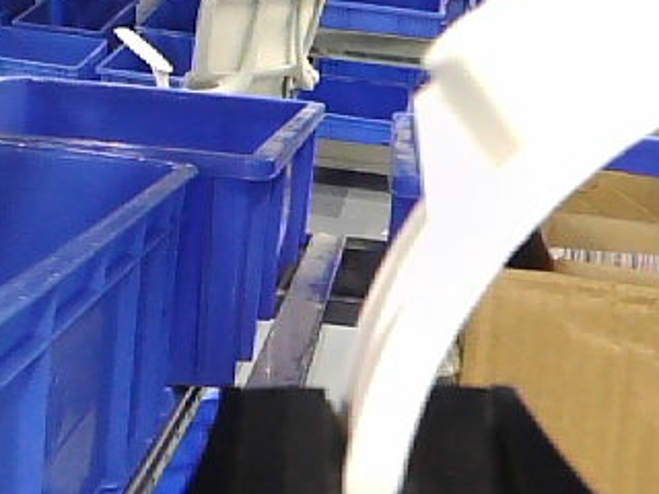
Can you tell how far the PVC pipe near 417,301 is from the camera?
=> The distance between the lens and the PVC pipe near 417,301 is 9.4 cm.
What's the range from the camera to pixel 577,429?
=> The distance from the camera to pixel 577,429 is 27.5 cm.
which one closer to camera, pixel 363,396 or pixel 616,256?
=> Comparing pixel 363,396 with pixel 616,256, the nearer to the camera is pixel 363,396.
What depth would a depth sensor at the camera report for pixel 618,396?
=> The photo places pixel 618,396 at a depth of 27.1 cm.
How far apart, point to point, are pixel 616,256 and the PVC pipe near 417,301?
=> The PVC pipe near 417,301 lies at a distance from pixel 616,256 of about 41.2 cm.
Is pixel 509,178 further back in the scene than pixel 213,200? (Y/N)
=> N
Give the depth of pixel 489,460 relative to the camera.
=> Pixel 489,460 lies at roughly 9.8 cm from the camera.
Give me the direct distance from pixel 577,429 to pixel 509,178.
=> The distance of pixel 577,429 from pixel 509,178 is about 19.9 cm.
